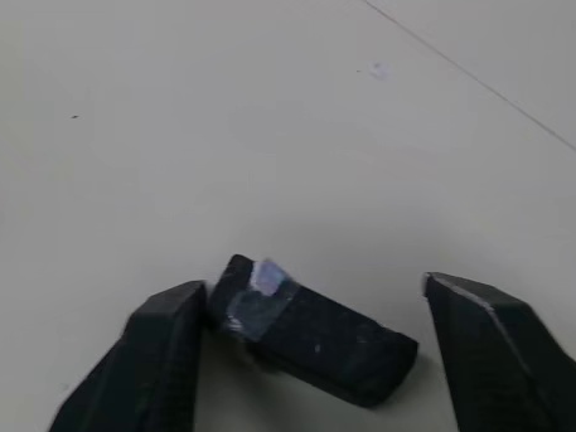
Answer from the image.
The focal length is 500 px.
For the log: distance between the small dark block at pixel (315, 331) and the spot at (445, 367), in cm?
2.5 cm.

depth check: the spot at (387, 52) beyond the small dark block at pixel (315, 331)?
Yes.

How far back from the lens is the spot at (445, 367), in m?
0.091 m.

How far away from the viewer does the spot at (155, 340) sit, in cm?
7.3 cm.

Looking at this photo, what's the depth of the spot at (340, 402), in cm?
9.3 cm.

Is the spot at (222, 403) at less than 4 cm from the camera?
No.

